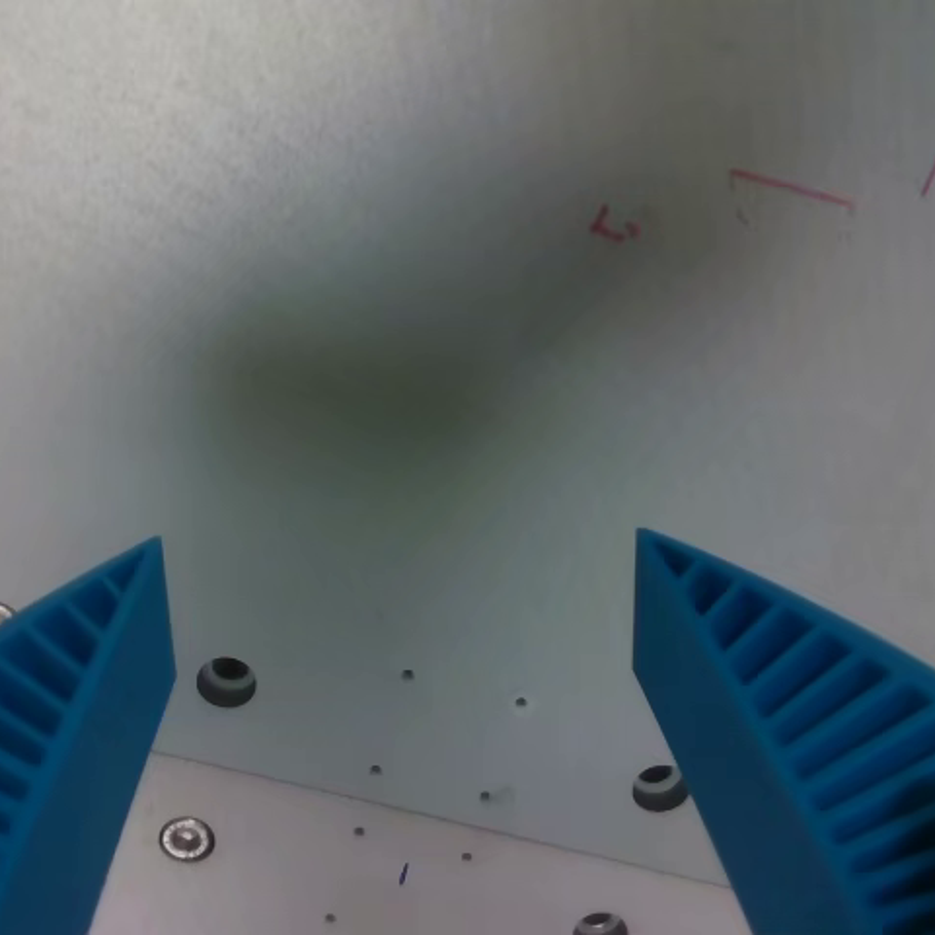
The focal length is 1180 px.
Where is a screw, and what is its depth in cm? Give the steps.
Location: (187, 840)
Opposite edges: (158, 839), (215, 839)
Size in the image = 215 - 158 = 57 px
Actual size ≈ 1.8 cm
Distance = focal length · actual size / size in the image = 1180 · 1.8 / 57 = 37.3 cm
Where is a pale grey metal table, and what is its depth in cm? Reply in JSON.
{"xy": [345, 234], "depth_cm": 31.0}
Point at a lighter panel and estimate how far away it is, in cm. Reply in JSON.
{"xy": [345, 858], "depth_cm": 39.0}
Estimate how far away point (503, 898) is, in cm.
39.7
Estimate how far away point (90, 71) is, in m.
0.294
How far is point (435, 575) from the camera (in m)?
0.350
